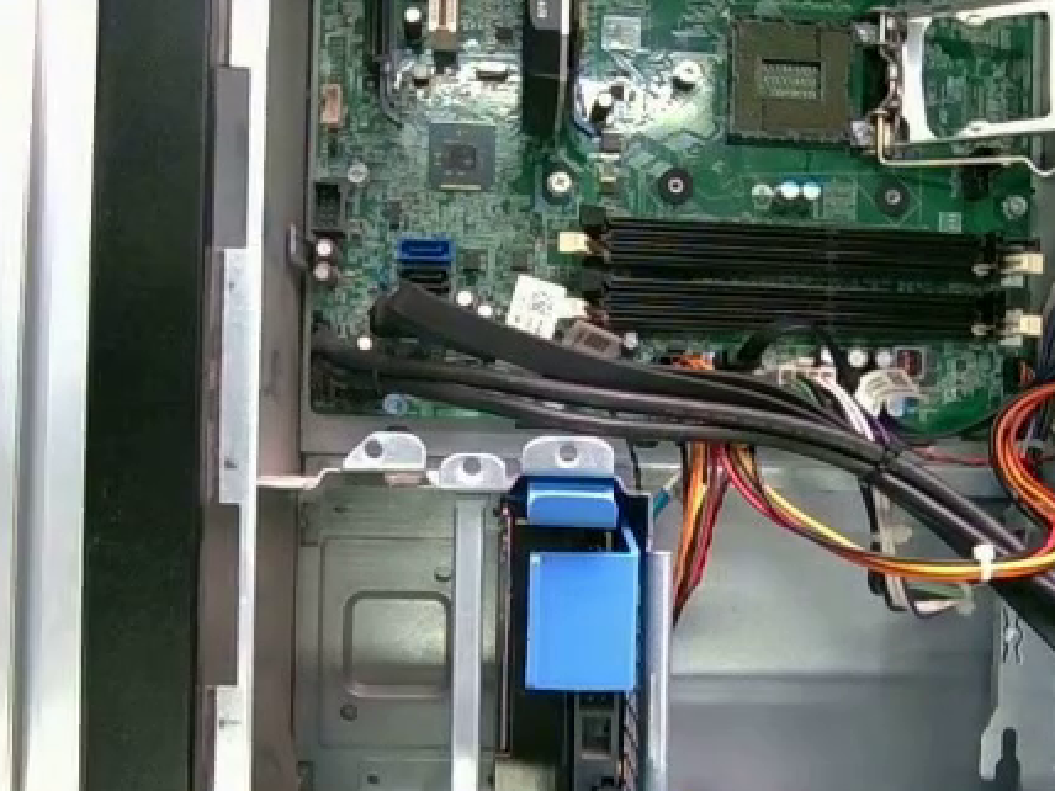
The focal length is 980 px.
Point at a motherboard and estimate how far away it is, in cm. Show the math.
Position in the image: (605, 97)
Opposite edges: (312, 135), (982, 154)
Size in the image = sqrt((982 - 312)^2 + (154 - 135)^2) = 670 px
Actual size: about 22.3 cm
Distance from the camera = focal length * actual size / size in the image = 980 * 22.3 / 670 = 32.6 cm
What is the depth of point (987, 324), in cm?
32.6
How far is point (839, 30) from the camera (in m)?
0.327
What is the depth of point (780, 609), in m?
0.346
